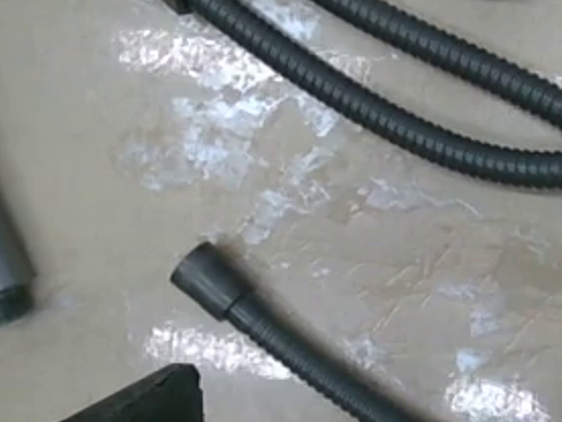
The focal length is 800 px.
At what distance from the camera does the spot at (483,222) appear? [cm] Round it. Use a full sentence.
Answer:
The spot at (483,222) lies at roughly 29 centimeters from the camera.
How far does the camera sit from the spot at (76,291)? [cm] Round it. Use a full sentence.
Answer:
The spot at (76,291) appears at a camera distance of 35 centimeters.
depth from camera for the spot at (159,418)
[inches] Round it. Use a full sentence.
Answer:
From the viewpoint of this photo, the spot at (159,418) is 5 inches away.
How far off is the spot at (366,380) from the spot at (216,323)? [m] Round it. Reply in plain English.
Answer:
Straight-line distance, the spot at (216,323) to the spot at (366,380): 0.07 meters.
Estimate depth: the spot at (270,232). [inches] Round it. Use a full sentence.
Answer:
In camera coordinates, the spot at (270,232) has a depth of 13 inches.
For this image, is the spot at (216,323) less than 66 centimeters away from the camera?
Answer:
yes
